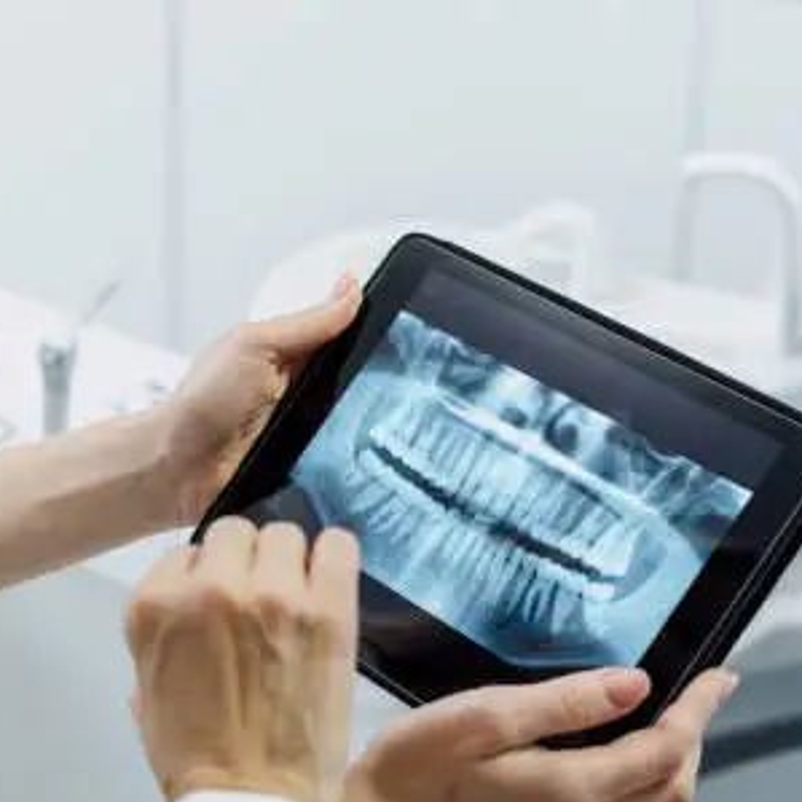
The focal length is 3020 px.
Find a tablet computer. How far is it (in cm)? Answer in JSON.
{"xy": [535, 486], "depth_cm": 129.2}
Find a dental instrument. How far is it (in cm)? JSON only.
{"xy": [65, 363], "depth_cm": 183.8}
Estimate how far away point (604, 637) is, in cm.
125.1
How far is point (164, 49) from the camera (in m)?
2.311
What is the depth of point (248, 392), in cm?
138.1
